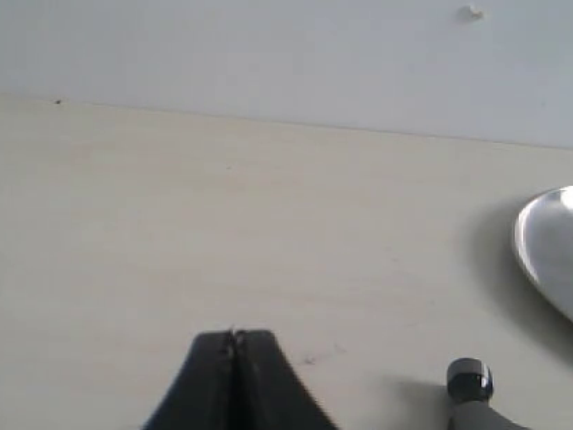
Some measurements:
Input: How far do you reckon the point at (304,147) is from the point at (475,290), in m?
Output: 0.230m or so.
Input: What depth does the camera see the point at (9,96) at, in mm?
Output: Roughly 685mm from the viewpoint.
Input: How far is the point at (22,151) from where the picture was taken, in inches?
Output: It's about 23.0in away.
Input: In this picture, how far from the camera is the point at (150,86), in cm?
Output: Roughly 67.5cm.
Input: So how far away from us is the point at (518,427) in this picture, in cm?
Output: Its depth is about 34.2cm.
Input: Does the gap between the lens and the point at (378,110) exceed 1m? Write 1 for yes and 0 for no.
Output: 0
